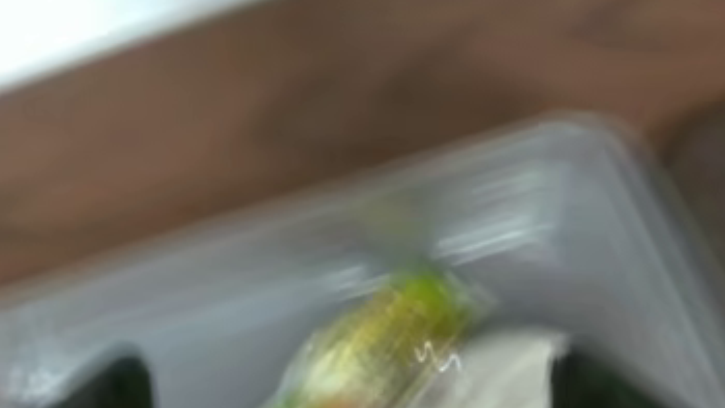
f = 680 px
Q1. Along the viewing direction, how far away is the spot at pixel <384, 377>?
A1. Looks like 31.2 centimetres.

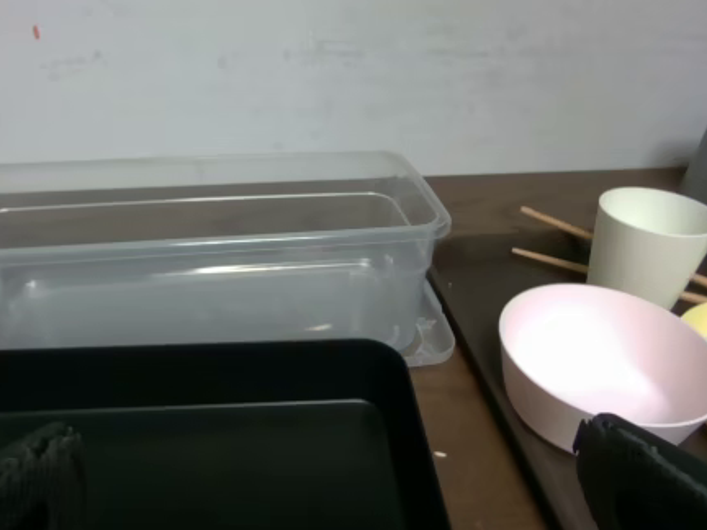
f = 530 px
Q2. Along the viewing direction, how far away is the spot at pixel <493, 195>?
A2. Looks like 59.7 centimetres.

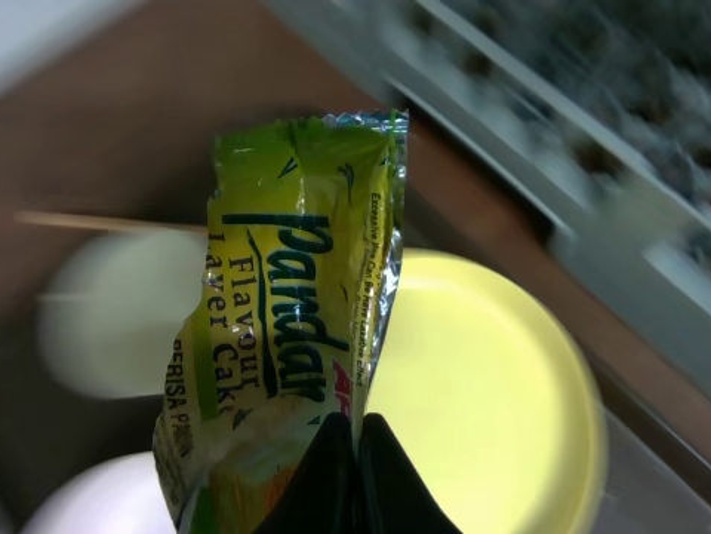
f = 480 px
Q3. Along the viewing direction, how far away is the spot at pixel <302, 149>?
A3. Looks like 11.1 centimetres.

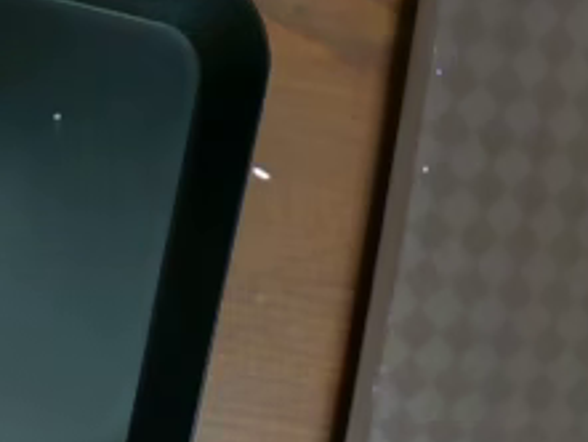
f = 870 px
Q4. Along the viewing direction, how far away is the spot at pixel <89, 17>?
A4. Looks like 26.7 centimetres.

